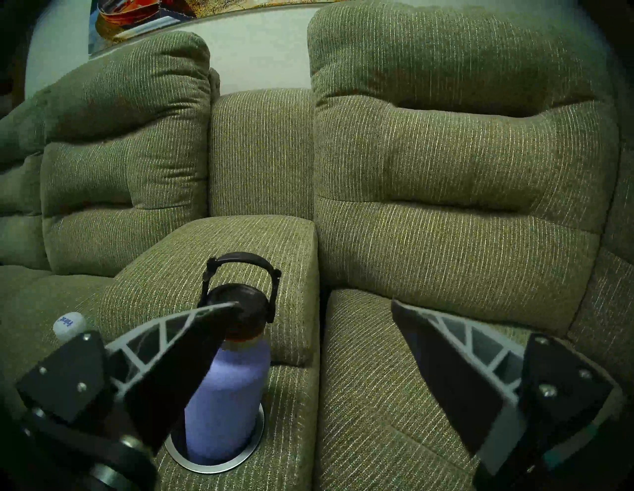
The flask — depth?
173mm.
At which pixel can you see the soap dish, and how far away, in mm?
Not visible.
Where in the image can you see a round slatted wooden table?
Not in frame.
